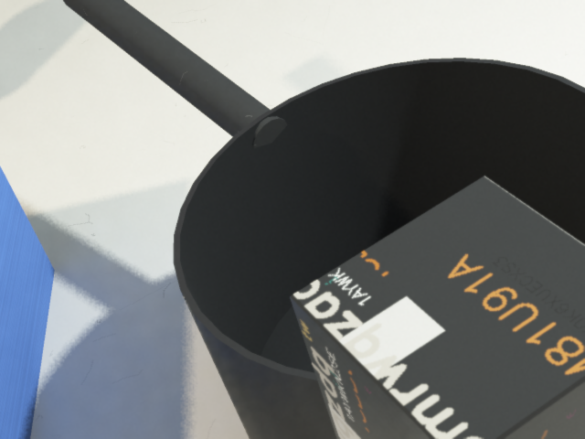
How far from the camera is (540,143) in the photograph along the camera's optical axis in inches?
20.82

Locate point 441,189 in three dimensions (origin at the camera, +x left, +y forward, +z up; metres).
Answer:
(-0.078, 0.579, 0.016)

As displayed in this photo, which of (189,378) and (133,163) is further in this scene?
(133,163)

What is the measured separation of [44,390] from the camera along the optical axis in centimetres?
58.8

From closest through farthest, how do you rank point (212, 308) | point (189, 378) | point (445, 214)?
point (445, 214) → point (212, 308) → point (189, 378)

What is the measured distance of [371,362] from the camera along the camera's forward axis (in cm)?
26.6

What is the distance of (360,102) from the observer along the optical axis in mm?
544

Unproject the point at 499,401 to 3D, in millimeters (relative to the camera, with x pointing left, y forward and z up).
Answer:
(-47, 249, -41)

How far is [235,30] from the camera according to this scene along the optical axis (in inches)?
32.29

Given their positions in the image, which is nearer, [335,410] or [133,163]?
[335,410]

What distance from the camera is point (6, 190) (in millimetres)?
609

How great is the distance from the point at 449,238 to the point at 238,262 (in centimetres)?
25.5

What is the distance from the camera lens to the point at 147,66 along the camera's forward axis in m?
0.58

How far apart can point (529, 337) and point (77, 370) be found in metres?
0.38

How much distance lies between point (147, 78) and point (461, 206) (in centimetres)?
53.0

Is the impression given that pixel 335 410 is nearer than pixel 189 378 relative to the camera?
Yes

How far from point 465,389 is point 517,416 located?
0.01 meters

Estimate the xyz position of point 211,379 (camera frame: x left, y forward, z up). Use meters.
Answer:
(0.042, 0.566, -0.082)

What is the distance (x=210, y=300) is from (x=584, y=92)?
0.19 meters

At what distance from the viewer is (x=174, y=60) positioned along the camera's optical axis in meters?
0.56

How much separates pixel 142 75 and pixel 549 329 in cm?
58.4

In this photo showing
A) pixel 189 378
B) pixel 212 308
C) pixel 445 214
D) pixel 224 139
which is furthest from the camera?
pixel 224 139

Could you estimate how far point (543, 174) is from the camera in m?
0.54
